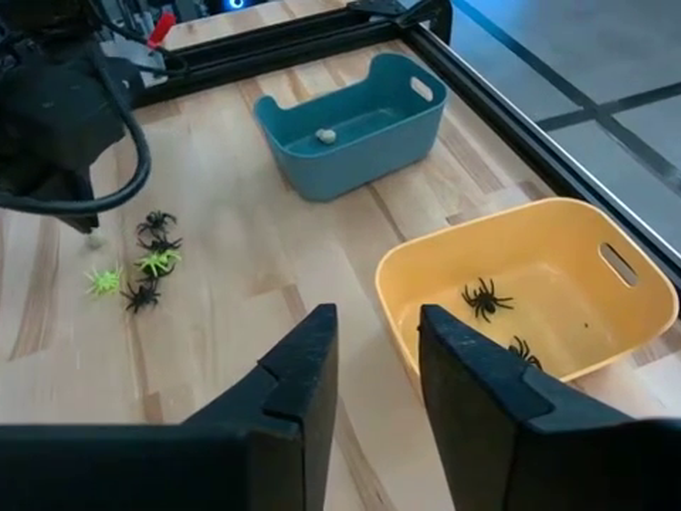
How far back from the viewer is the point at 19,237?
0.399m

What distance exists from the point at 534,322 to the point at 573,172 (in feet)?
0.475

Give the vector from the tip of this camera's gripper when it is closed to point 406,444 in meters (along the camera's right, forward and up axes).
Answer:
(0.027, 0.158, -0.093)

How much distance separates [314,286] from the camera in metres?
0.343

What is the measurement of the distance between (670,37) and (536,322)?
2449mm

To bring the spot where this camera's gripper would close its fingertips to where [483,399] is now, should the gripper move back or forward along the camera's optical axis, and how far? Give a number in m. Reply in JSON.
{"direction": "back", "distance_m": 0.039}

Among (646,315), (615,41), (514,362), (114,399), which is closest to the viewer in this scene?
(514,362)

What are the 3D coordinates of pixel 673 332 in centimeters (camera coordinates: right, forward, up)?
(21.7, 29.6, -5.0)

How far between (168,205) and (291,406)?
0.383 meters

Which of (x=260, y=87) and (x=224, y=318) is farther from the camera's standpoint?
(x=260, y=87)

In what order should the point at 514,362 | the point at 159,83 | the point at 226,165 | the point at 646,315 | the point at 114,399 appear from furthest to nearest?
the point at 159,83, the point at 226,165, the point at 114,399, the point at 646,315, the point at 514,362

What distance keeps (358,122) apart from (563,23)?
2279 millimetres

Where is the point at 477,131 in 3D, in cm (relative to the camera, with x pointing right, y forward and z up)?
(13.1, 43.9, 11.9)

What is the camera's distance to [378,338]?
312 millimetres

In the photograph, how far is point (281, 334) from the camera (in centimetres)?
32.0

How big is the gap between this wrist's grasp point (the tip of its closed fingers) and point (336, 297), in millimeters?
227

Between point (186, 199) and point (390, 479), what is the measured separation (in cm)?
28.6

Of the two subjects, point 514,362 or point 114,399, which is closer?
point 514,362

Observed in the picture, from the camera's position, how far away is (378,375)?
296 mm

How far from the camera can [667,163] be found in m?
1.555

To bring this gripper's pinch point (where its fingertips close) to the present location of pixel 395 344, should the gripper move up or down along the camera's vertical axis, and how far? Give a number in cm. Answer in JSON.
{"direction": "down", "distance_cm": 4.2}

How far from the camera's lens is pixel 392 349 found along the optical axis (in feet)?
1.004

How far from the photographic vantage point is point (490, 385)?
69mm

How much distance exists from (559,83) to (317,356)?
7.098 ft

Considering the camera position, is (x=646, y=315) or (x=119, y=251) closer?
(x=646, y=315)

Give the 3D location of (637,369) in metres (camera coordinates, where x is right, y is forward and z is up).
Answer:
(0.185, 0.283, -0.071)

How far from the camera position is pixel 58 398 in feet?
0.993
